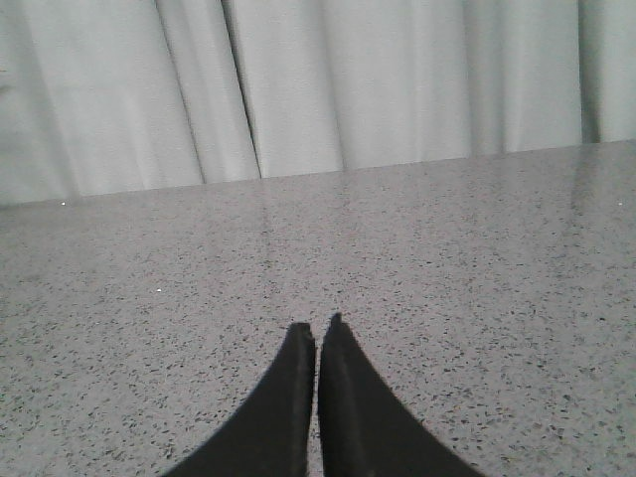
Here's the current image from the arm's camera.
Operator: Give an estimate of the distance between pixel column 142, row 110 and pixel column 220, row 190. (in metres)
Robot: 0.131 metres
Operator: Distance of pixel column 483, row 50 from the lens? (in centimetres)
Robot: 58.0 centimetres
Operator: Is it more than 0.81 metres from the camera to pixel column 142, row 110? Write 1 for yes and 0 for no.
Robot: 0
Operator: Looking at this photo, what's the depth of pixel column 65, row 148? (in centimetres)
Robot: 61.0 centimetres
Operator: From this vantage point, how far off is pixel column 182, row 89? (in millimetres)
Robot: 591 millimetres
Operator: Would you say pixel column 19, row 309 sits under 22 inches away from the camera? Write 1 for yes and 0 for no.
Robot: 1
